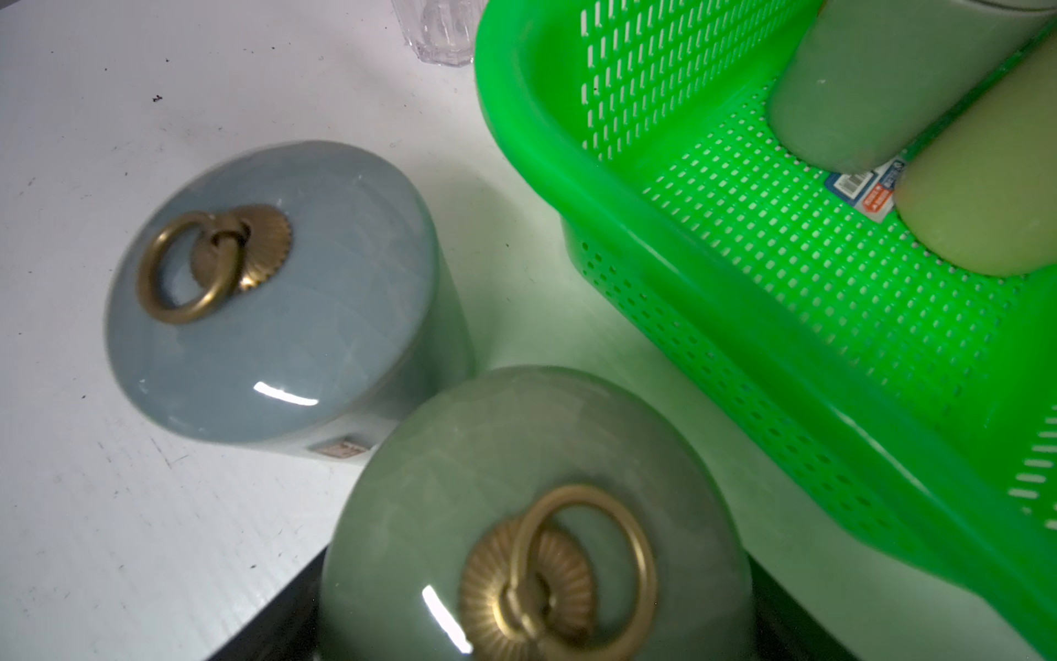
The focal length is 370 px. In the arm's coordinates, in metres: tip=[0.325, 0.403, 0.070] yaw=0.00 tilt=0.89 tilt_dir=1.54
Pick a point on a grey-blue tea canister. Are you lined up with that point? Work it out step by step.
Grey-blue tea canister: pixel (288, 324)
Where the gripper would land if it went straight down: (532, 538)
Offset right in the image ≈ -0.054 m
Offset up in the image ≈ 0.039 m
Image right, in the arm's axes = (cos(yaw), sin(yaw)) = (cos(0.00), sin(0.00)) = (1.000, 0.000)
Image up, in the arm's axes = (-sin(yaw), cos(yaw)) = (0.000, 1.000)
Move = offset right · image right + offset up · image up = -0.054 · (1.000, 0.000) + 0.039 · (0.000, 1.000) = (-0.054, 0.039) m
Target = tip + move = (0.325, 0.403) + (-0.054, 0.039) = (0.271, 0.442) m
Distance to move = √((-0.054)² + 0.039²) = 0.067 m
Lined up (within 0.02 m)? 0.067 ≥ 0.02, so no
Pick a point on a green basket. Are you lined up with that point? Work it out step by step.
Green basket: pixel (878, 361)
Where the gripper would land if it went straight down: (532, 538)
Offset right in the image ≈ 0.163 m
Offset up in the image ≈ 0.066 m
Image right, in the arm's axes = (cos(yaw), sin(yaw)) = (cos(0.00), sin(0.00)) = (1.000, 0.000)
Image up, in the arm's axes = (-sin(yaw), cos(yaw)) = (0.000, 1.000)
Move = offset right · image right + offset up · image up = 0.163 · (1.000, 0.000) + 0.066 · (0.000, 1.000) = (0.163, 0.066) m
Target = tip + move = (0.325, 0.403) + (0.163, 0.066) = (0.488, 0.469) m
Distance to move = √(0.163² + 0.066²) = 0.176 m
Lined up (within 0.02 m)? 0.176 ≥ 0.02, so no
